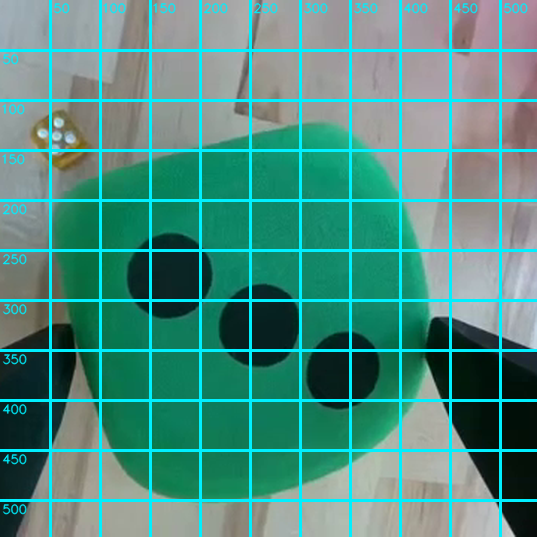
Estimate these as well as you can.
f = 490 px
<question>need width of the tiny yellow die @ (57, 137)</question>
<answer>around 0.015 m</answer>
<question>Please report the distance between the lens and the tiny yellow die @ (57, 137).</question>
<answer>around 0.155 m</answer>
